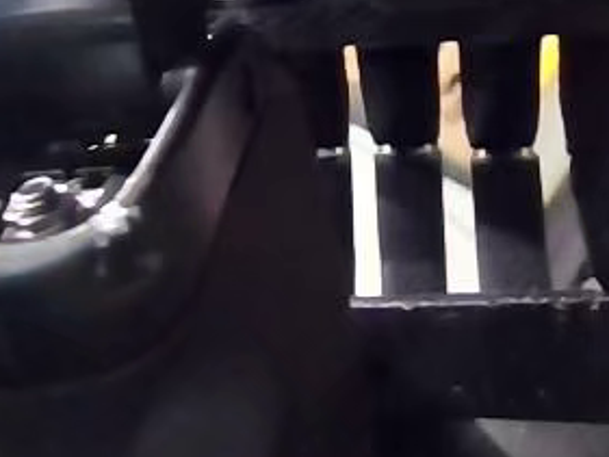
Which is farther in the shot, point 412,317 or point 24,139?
point 412,317

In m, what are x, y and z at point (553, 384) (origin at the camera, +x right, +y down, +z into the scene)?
(0.048, 0.030, 0.126)

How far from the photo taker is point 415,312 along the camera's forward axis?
0.139 metres

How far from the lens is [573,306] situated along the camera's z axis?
0.122 metres

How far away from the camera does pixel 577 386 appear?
12.4 centimetres

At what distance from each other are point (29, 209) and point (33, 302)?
0.037ft

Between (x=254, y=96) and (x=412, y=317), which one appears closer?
(x=254, y=96)

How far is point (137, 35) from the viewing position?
0.068m

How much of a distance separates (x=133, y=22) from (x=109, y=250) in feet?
0.083

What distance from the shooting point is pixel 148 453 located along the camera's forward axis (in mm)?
67

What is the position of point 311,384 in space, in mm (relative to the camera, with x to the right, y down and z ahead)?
(1, 19, 85)

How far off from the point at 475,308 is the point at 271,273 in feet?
0.226

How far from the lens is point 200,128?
65 mm

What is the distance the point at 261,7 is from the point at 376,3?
0.016 m

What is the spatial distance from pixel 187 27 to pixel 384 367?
9.2cm

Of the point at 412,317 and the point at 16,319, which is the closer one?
the point at 16,319

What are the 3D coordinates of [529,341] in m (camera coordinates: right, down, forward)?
(0.043, 0.022, 0.126)

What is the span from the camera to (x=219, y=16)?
0.075 m

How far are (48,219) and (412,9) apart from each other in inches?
1.73

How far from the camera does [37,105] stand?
73 mm

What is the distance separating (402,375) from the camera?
0.461 feet
